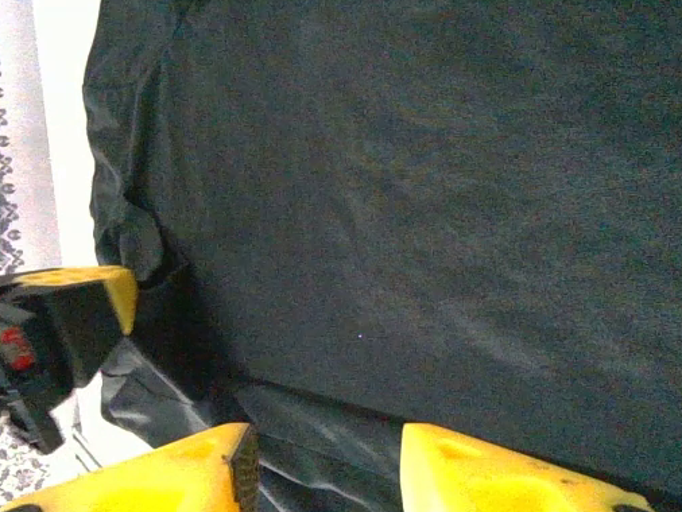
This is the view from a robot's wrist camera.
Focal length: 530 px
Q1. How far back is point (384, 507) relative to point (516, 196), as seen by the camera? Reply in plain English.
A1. by 66 mm

